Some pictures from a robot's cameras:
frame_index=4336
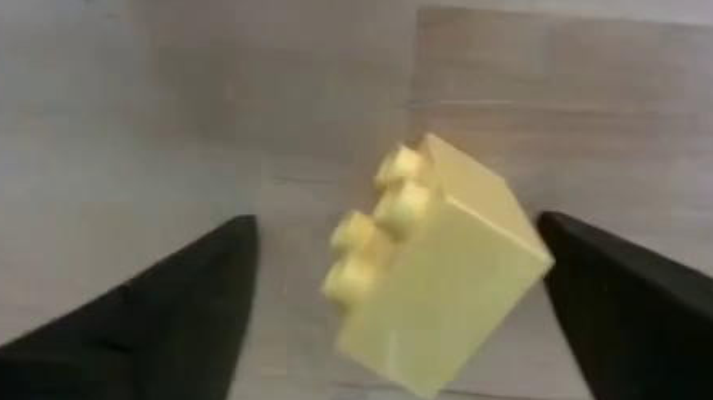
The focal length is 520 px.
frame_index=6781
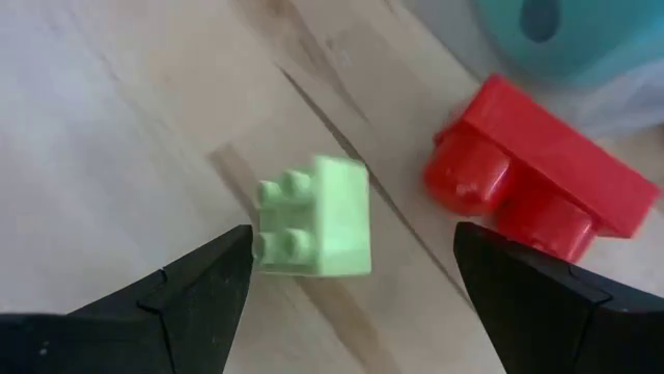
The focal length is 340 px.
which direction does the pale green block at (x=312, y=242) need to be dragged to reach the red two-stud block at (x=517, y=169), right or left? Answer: right
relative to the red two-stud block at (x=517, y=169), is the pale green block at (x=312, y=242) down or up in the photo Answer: down
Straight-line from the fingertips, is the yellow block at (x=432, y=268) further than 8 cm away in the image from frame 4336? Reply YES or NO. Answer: NO
